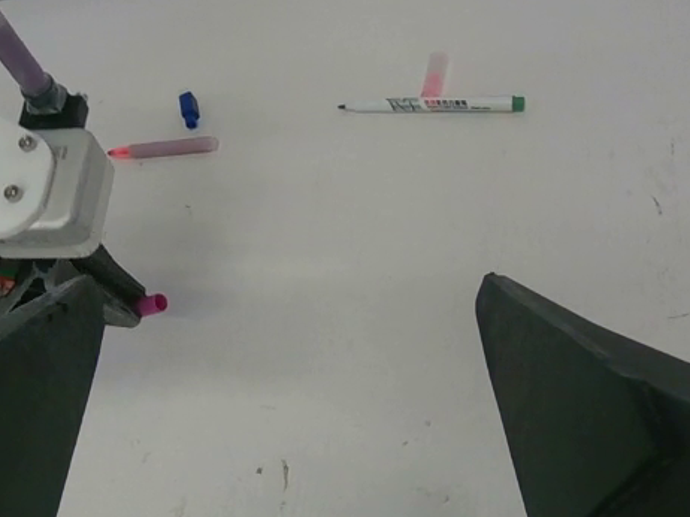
Which side should I shove the pink pen at (182, 147) from, right or left, so it slides out of the frame across the closer side edge?
Answer: Right
From the camera's view, which way should the gripper move to reach the blue cap at (187, 99): right or left?
Answer: Left
Would shoving the blue cap at (187, 99) rightward bring it closer to the middle of the picture?
Answer: Yes
